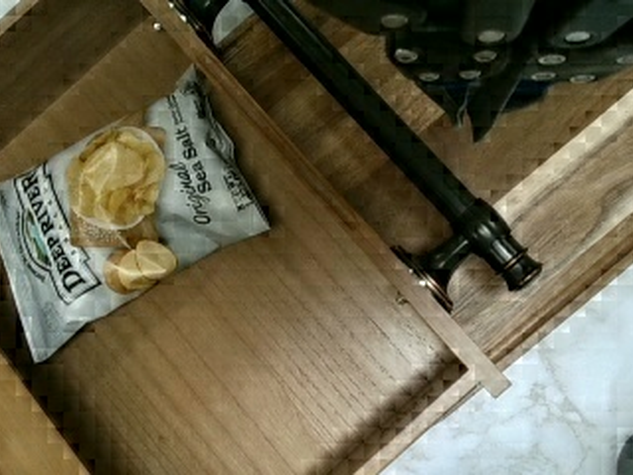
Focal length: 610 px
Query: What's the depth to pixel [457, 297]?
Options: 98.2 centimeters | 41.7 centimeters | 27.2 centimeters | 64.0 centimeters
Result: 41.7 centimeters
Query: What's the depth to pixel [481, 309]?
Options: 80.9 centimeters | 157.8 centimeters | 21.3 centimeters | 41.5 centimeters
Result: 41.5 centimeters
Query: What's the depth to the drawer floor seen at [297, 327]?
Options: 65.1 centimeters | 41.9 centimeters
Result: 41.9 centimeters
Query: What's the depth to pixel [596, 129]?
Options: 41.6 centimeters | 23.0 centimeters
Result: 41.6 centimeters
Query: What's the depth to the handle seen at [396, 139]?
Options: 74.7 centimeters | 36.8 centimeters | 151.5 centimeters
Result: 36.8 centimeters
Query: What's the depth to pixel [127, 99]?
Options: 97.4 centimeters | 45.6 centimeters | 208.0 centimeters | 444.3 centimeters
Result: 45.6 centimeters
